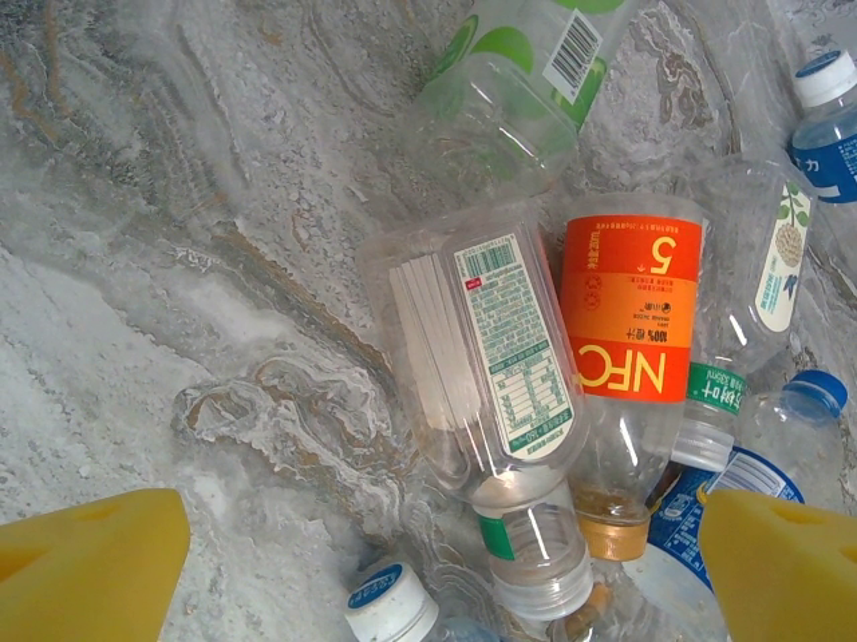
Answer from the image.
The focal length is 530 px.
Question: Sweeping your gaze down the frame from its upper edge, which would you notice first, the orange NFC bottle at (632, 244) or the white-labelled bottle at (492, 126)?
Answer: the white-labelled bottle

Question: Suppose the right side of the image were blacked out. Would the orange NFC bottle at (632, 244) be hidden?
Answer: yes

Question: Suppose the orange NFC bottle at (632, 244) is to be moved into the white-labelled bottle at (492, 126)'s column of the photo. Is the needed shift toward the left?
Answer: yes

